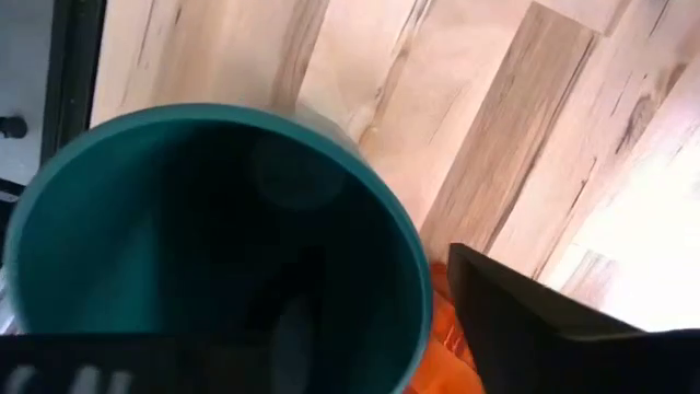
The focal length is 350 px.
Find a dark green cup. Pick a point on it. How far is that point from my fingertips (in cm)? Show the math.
Where the fingertips would meet: pixel (391, 257), depth ≈ 10.9 cm
Dark green cup: pixel (209, 241), depth ≈ 14.7 cm
Forward = object depth - fingertip depth = 14.7 - 10.9 = 3.8 cm
Right of the fingertips ≈ -7.2 cm
Down from the fingertips ≈ 0.0 cm
Total distance = √(forward² + right² + down²) = √(3.8² + (-7.2)² + 0.0²) = 8.1 cm
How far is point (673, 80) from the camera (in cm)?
17.9
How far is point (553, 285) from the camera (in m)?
0.218
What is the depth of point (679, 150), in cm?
19.1
